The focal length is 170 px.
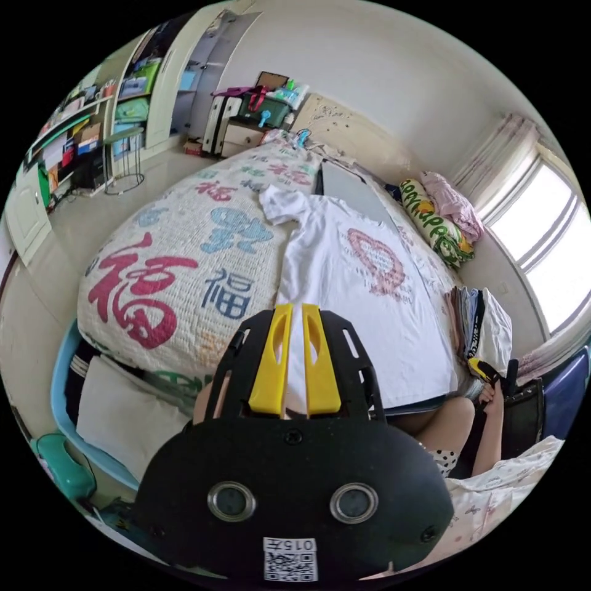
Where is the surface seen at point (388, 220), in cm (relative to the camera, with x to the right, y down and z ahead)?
(81.3, -72.1, 131.3)

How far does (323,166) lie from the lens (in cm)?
157.3

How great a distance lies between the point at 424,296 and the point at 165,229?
127.7 centimetres

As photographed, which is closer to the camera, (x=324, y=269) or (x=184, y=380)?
(x=184, y=380)

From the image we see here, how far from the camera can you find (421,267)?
3.792 ft

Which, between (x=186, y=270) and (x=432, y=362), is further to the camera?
(x=432, y=362)

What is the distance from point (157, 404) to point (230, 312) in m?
0.56

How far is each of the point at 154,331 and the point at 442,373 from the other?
113.1 centimetres

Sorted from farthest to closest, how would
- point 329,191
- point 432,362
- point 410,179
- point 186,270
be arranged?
point 410,179 > point 329,191 > point 432,362 > point 186,270

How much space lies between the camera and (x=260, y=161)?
1068mm

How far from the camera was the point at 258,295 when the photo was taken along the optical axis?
1.559 ft

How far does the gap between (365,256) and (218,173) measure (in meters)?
0.94

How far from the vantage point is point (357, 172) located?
89.28 inches

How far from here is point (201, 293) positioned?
0.41 metres

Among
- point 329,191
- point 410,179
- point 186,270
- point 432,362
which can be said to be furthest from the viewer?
point 410,179

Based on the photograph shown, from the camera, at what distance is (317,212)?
0.84m

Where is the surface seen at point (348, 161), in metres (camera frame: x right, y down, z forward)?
(0.841, -2.319, 2.229)

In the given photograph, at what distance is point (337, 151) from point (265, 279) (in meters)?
3.13

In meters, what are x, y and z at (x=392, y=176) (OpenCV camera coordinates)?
(1.888, -2.475, 2.584)

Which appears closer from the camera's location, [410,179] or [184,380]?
[184,380]

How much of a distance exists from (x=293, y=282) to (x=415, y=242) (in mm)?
1646

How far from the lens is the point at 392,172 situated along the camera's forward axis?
252.0cm

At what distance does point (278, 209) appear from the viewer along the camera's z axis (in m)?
0.73
